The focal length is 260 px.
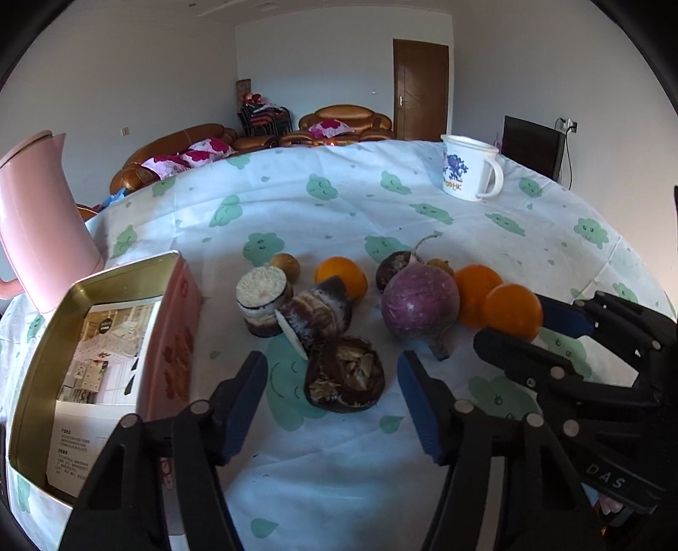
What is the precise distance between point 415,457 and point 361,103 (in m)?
4.421

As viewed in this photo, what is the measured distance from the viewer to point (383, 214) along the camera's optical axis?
308 mm

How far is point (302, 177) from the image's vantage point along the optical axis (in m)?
0.379

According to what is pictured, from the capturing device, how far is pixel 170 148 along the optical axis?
207.8cm

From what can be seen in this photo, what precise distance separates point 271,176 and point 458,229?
0.281 m

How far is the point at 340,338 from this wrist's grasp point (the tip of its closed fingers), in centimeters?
1.2

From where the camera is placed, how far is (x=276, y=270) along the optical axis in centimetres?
17.4

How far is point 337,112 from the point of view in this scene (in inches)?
122.98

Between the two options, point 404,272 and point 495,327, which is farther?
point 404,272

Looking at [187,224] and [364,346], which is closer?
[364,346]

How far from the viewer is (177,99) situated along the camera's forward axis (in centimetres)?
217.3

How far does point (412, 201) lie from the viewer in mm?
343

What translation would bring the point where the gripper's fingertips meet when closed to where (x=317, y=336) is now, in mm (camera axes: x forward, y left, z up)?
(11, 8, 9)

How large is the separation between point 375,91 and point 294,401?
4414mm

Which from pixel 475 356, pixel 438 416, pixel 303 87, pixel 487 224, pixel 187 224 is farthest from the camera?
pixel 303 87

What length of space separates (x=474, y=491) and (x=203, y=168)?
1.524 feet

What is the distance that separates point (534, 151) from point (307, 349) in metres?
1.823

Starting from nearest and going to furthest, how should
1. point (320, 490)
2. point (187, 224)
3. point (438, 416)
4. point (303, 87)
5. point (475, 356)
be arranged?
1. point (438, 416)
2. point (320, 490)
3. point (475, 356)
4. point (187, 224)
5. point (303, 87)

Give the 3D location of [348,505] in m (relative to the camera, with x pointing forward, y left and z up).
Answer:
(0.093, -0.008, -0.104)

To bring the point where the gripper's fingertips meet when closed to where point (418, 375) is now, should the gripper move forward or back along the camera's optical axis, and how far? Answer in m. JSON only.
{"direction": "back", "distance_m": 0.038}

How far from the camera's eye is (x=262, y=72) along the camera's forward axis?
3.081m

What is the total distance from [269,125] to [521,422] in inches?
165.68

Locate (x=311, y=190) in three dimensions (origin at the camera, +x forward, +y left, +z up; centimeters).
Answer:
(37.3, 3.1, 15.0)

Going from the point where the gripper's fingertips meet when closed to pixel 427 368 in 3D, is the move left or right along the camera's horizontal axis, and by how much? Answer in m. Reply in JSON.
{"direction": "right", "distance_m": 0.061}

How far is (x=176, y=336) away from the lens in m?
0.144

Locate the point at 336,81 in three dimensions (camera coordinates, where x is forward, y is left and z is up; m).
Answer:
(3.106, -0.075, 3.273)

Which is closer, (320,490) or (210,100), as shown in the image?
(320,490)
